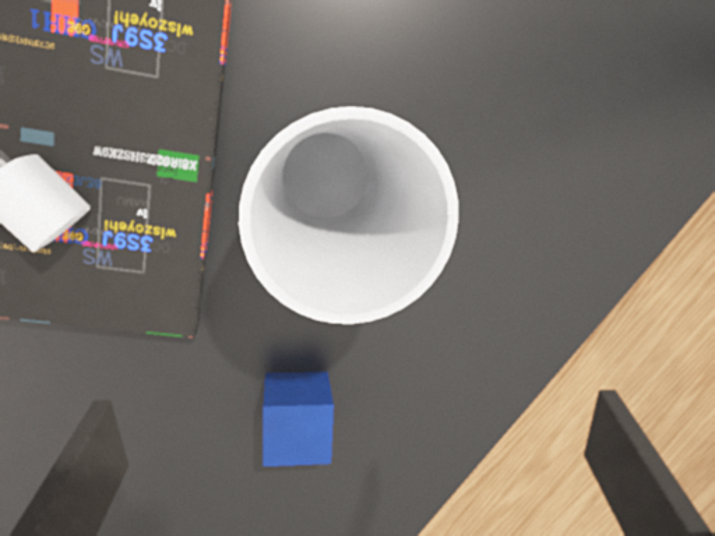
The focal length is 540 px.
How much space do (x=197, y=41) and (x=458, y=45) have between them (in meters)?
0.12

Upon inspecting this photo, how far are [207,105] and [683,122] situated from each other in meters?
0.25

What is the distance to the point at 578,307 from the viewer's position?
31.9 cm

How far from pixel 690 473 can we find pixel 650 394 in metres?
0.26

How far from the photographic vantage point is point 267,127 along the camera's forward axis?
0.27 metres

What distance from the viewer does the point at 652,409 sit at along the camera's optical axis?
3.966ft

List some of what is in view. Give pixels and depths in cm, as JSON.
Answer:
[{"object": "cup", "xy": [348, 215], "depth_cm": 27.4}, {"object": "book", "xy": [119, 151], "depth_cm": 24.7}, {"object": "cube", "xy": [298, 419], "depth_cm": 27.6}, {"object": "charger", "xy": [37, 201], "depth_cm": 21.8}]

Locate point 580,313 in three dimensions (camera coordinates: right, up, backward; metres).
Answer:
(0.131, -0.027, -0.320)

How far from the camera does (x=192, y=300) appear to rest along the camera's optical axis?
0.27 m

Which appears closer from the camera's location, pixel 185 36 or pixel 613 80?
pixel 185 36

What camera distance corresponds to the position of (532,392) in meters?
0.33

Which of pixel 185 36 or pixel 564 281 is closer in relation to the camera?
pixel 185 36

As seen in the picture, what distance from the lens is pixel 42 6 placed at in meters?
0.23

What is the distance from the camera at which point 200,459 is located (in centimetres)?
31.6

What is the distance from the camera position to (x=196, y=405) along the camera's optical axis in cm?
30.5

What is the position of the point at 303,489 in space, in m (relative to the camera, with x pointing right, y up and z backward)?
(-0.033, -0.135, -0.331)

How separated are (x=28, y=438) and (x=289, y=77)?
240mm

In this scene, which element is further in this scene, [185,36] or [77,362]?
[77,362]
